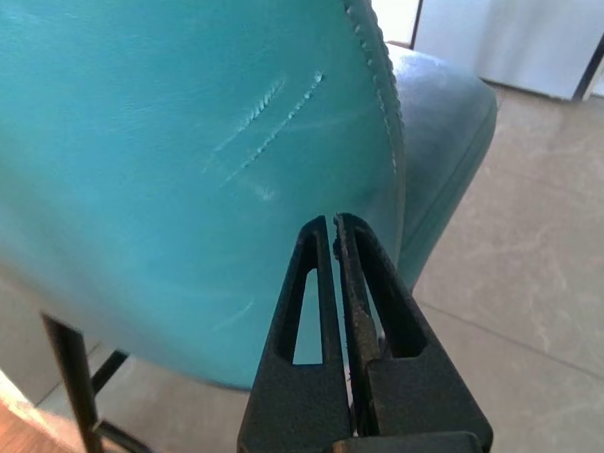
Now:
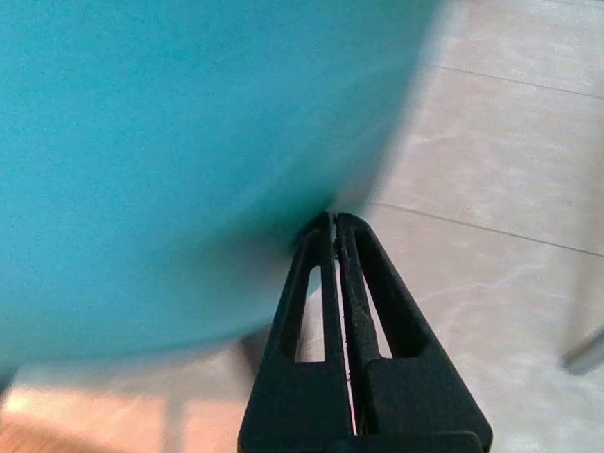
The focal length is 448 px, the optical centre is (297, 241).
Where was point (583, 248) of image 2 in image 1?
out of view
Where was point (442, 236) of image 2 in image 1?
[495, 355]
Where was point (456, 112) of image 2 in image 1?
[532, 226]
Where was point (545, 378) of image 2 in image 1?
out of view
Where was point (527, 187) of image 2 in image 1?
[598, 317]
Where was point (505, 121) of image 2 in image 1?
[584, 242]
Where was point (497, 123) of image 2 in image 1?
[575, 243]
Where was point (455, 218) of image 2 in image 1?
[512, 338]
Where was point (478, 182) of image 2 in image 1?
[544, 304]
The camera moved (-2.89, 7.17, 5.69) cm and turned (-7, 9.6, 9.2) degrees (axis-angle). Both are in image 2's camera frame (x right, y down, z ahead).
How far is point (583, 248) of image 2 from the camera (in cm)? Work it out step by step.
Match in image 1: out of view, so can't triangulate
Estimated depth: about 90.7 cm
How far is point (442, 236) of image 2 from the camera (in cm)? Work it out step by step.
Match in image 1: (495, 355)
Lens distortion: small
With the camera's turn undone = (495, 355) rotated by (7, -9.6, -9.2) degrees = (418, 269)
Parallax in y = 269 - 236 = 33 px
Pixels from centre = 269 - 241 = 28 px
Depth = (focal length * move down - pixels from centre * move ahead) / parallax = (448 * 7.17 - 28 * 5.69) / 33 = (3212.16 - 159.32) / 33 = 3052.84 / 33 = 92.5 cm
